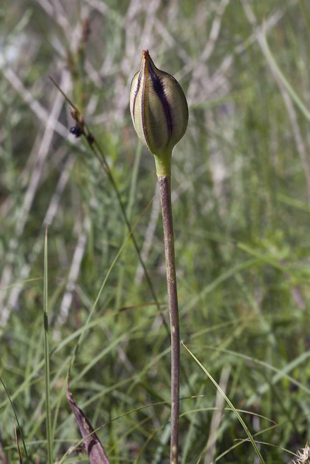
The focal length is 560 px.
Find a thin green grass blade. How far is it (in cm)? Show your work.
Pixel: (102, 287)
Edge pixels: (68, 375), (153, 198)
Size in the image = √((153 - 68)² + (375 - 198)²) = 196 px
Physical size ≈ 8.0 cm
Depth = focal length × physical size / size in the image = 560 × 8.0 / 196 = 22.9 cm
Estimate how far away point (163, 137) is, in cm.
17.1
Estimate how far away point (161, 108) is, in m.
0.17
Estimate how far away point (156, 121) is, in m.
0.17
